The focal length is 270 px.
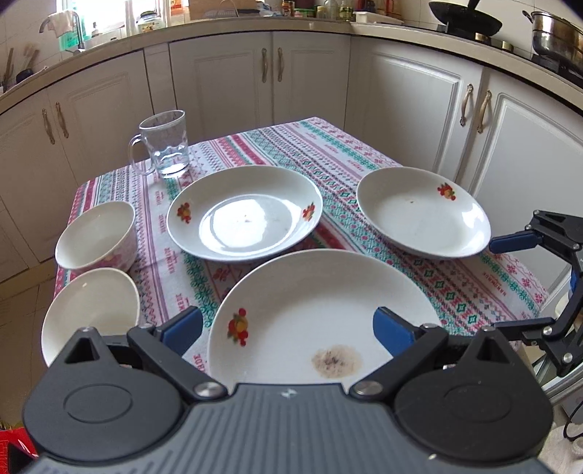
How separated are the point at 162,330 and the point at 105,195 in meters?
0.394

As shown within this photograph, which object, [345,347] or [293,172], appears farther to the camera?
[293,172]

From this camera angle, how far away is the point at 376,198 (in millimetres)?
337

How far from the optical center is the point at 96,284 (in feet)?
0.668

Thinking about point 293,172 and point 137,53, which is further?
point 137,53

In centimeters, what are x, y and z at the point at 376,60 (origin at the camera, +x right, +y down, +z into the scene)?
(34.3, -72.6, 84.4)

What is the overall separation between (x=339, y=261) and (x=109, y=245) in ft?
0.892

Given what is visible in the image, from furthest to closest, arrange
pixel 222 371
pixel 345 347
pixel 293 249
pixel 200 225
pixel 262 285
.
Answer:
pixel 200 225 > pixel 293 249 > pixel 262 285 > pixel 345 347 > pixel 222 371

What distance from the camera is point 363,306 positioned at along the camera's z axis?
23.3cm

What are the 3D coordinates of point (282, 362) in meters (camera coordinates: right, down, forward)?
(-0.005, 0.093, 0.202)

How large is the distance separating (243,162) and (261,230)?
17.9 centimetres

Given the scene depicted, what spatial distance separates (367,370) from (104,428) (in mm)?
196

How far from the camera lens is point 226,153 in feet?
1.524

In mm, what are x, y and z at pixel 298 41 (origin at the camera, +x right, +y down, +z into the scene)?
(38, -783, 827)

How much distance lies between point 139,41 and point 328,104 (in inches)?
32.48

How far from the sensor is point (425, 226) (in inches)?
12.25

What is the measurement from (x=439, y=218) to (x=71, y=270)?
434mm

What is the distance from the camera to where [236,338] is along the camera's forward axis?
20.3 cm

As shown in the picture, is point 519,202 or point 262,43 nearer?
point 519,202

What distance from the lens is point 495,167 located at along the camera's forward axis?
0.617 metres

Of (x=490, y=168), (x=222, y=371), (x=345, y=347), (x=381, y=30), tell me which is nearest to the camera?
(x=222, y=371)

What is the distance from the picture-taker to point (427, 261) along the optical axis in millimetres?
276

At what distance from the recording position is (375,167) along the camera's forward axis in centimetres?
42.0
